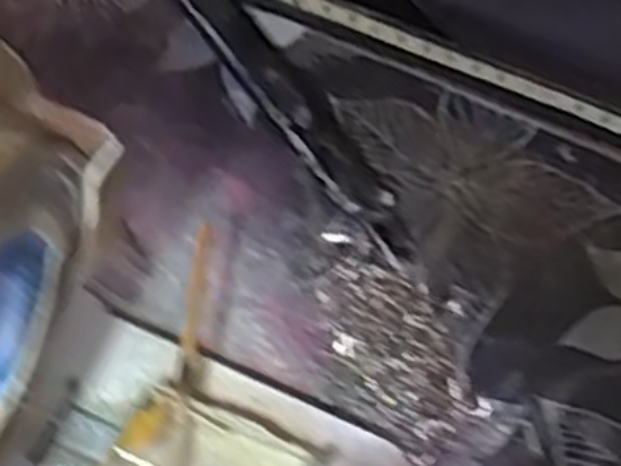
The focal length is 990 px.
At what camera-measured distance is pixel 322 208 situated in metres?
0.35

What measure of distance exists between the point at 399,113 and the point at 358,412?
11.0 cm

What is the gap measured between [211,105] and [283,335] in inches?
3.50

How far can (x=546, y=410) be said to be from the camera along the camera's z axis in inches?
13.21

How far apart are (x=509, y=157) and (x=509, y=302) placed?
0.05 meters

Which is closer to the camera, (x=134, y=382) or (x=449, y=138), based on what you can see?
(x=134, y=382)

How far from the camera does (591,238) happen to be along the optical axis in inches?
14.00

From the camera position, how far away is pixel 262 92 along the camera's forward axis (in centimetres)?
34.6

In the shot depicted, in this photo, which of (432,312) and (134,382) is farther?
(432,312)

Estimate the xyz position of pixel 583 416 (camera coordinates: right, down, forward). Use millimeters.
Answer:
(91, 62, 337)

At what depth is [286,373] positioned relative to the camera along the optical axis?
0.34 meters

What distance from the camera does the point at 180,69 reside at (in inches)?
14.36

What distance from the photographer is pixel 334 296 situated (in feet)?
1.12

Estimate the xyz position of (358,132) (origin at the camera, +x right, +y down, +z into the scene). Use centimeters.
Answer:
(1.7, -3.7, 36.1)

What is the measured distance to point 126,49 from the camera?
36.4cm

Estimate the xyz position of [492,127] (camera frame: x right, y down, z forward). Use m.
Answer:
(0.066, -0.039, 0.366)

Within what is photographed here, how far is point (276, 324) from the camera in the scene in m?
0.34

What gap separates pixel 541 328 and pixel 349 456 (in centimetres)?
8.5

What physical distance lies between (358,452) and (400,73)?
0.14 meters
